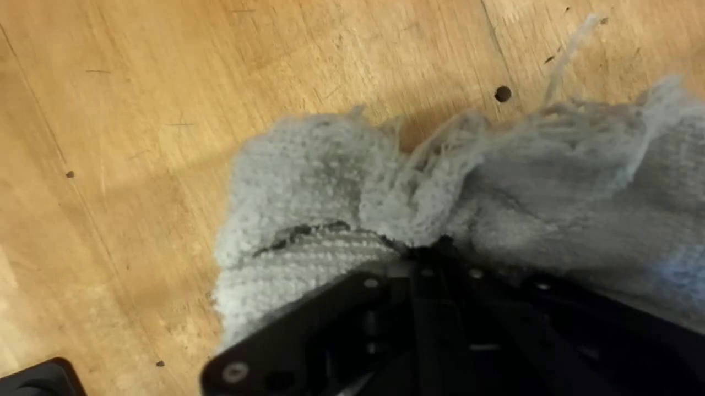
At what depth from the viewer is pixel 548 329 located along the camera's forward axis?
0.09m

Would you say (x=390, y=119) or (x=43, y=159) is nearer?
(x=390, y=119)

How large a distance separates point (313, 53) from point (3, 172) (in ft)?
0.81

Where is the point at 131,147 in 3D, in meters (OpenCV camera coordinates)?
(-0.157, -0.037, 0.285)

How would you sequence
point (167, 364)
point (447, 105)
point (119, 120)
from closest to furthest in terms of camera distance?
point (447, 105)
point (119, 120)
point (167, 364)

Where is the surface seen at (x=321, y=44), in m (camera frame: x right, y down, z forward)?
(-0.021, -0.101, 0.262)

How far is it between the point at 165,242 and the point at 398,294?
0.23 m

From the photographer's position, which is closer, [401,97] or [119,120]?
[401,97]

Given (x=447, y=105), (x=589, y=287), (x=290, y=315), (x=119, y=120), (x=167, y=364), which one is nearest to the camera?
(x=290, y=315)

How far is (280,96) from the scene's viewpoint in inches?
10.61

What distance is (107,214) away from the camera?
29.3 cm

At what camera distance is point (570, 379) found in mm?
75

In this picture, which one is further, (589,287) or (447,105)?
(447,105)

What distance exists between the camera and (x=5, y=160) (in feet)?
0.97

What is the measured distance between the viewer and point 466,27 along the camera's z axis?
9.92 inches

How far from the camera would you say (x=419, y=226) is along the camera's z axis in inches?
5.66

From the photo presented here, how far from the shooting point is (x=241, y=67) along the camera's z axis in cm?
27.0

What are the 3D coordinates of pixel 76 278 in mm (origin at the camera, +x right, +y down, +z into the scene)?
(-208, 59, 303)

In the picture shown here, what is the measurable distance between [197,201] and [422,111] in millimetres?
167

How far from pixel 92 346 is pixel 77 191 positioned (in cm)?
12.0

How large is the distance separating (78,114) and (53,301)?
0.469ft

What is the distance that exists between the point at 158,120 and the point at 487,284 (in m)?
0.25

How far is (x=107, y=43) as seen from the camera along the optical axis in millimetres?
277
